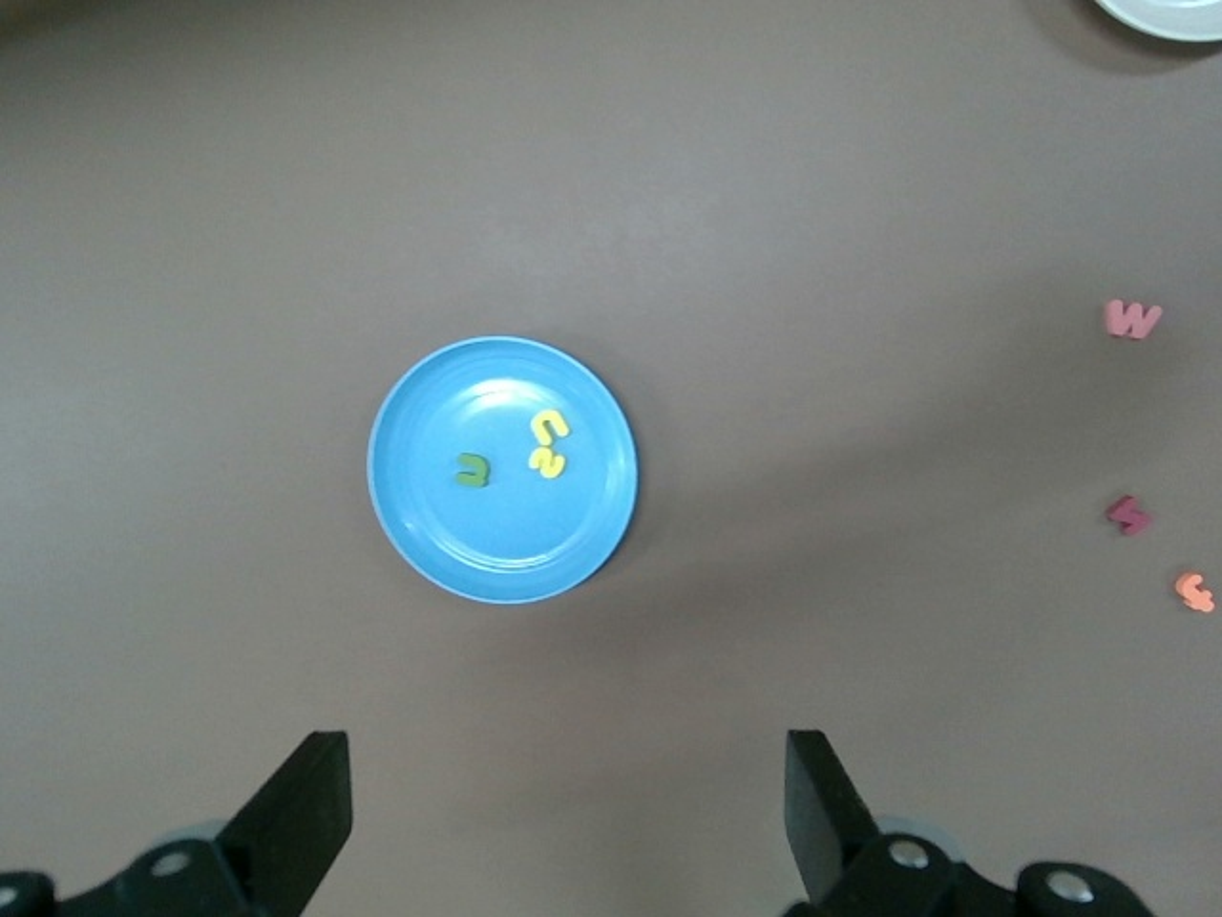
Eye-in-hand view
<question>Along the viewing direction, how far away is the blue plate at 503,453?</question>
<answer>About 55.3 cm</answer>
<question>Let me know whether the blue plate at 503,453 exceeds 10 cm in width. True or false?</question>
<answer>True</answer>
